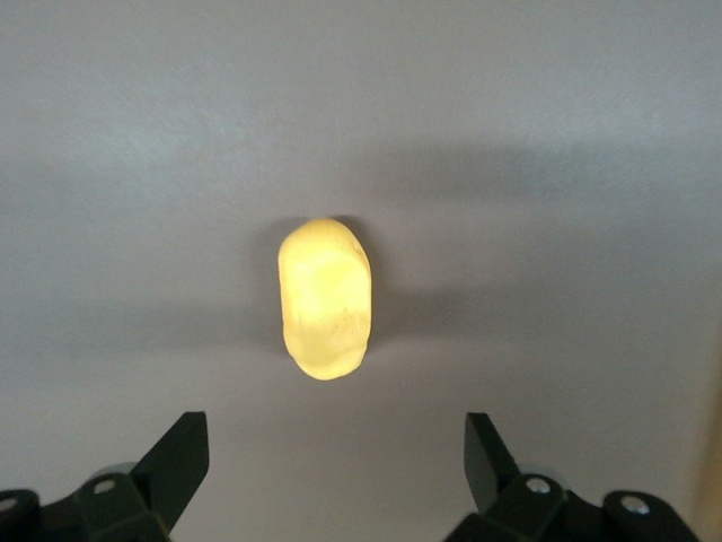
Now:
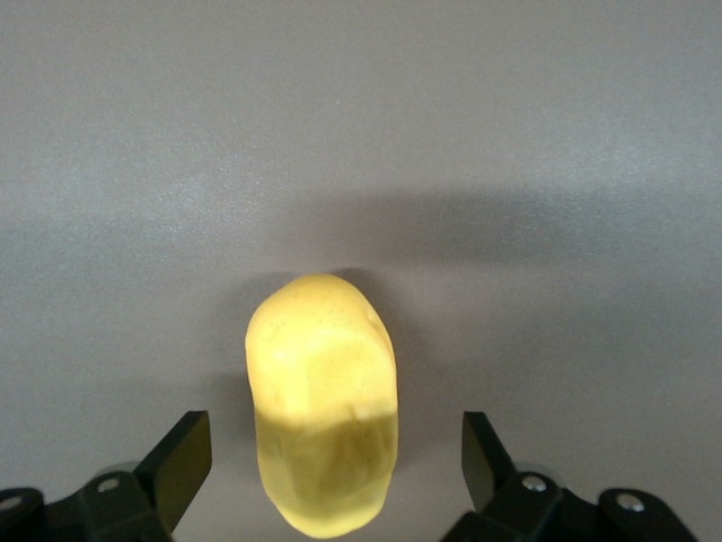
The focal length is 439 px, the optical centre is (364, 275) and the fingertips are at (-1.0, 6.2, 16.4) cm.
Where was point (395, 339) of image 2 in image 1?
[373, 262]
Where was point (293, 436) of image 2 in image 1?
[309, 318]
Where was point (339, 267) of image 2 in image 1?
[336, 213]
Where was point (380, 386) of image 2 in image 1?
[361, 289]
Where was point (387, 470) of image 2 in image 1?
[363, 339]
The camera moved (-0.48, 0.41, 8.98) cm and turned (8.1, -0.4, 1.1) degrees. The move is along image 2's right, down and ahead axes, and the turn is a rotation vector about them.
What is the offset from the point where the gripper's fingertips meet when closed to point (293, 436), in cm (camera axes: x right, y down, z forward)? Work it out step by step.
Same point in image 1: (309, 318)
Lens distortion: small
Without the rotation = (309, 318) rotated by (-8.1, 0.4, -1.1) degrees = (312, 383)
Parallax in y = 383 - 436 = -53 px
Pixels from centre = 383 - 275 = 108 px
Depth = (focal length · move down - pixels from centre · move ahead) / parallax = (439 · 0.41 - 108 · 8.98) / (-53) = (179.99 - 969.84) / (-53) = -789.85 / (-53) = 14.9 cm
Right of the camera = (x - centre x) · depth / focal length = (293 - 364) · 14.9 / 439 = -2.4 cm
Down from the camera = (y - centre y) · depth / focal length = (436 - 275) · 14.9 / 439 = 5.5 cm
Offset = (right, down, depth) - fingertips = (-2.4, 5.5, 14.9) - (-1.0, 6.2, 16.4) = (-1.4, -0.7, -1.5) cm
Between the fingers? yes
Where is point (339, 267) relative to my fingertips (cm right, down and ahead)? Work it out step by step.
Same point in image 1: (336, 213)
Lens distortion: small
Without the rotation = (336, 213) rotated by (-8.1, 0.4, -1.1) degrees = (339, 276)
Parallax in y = 276 - 267 = 9 px, too small to triangulate
Estimated depth ≈ 18.0 cm
Right of the camera = (x - centre x) · depth / focal length = (339 - 364) · 18.0 / 439 = -1.0 cm
Down from the camera = (y - centre y) · depth / focal length = (267 - 275) · 18.0 / 439 = -0.3 cm
Offset = (right, down, depth) - fingertips = (-1.0, -0.3, 18.0) - (-1.0, 6.2, 16.4) = (0.0, -6.5, 1.6) cm
Between the fingers? no
